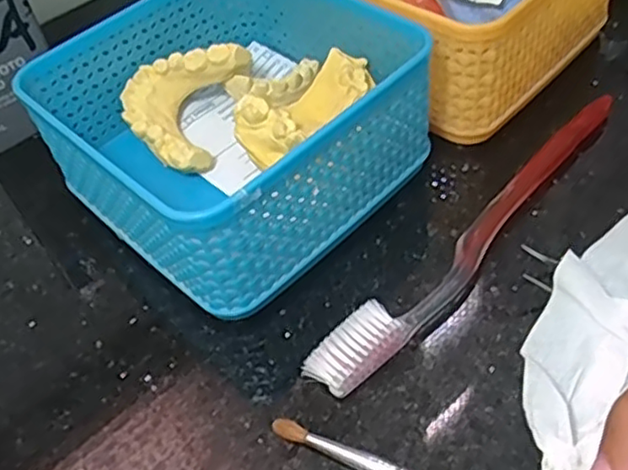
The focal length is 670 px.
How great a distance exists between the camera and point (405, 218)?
28.8 cm

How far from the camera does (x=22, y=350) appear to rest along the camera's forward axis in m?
0.266

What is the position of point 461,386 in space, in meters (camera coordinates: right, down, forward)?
(0.051, 0.052, 0.234)

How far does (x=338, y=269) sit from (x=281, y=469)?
0.271 ft

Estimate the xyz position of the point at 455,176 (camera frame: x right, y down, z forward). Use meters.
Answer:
(0.064, -0.026, 0.300)

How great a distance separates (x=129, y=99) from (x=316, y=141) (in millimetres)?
118

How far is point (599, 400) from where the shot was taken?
0.215 metres

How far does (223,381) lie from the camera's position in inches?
9.72

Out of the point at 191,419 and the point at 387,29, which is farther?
the point at 387,29

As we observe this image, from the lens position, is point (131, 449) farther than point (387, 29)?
No

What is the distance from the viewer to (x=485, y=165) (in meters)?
0.302

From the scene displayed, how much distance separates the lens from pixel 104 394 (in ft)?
0.818

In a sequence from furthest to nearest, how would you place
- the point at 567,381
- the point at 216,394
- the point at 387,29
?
the point at 387,29 > the point at 216,394 > the point at 567,381

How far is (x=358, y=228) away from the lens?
28.4 cm

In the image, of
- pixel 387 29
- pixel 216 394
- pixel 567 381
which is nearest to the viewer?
pixel 567 381

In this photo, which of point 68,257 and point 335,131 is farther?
point 68,257

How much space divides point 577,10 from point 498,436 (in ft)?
0.663

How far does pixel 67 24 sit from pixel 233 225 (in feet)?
1.030

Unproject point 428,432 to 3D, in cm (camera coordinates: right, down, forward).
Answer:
(3.8, 6.6, 22.5)

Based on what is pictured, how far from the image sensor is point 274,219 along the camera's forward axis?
240 mm

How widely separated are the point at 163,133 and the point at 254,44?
0.081 meters

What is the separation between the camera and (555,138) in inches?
11.46

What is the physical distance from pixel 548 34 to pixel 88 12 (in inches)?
12.54
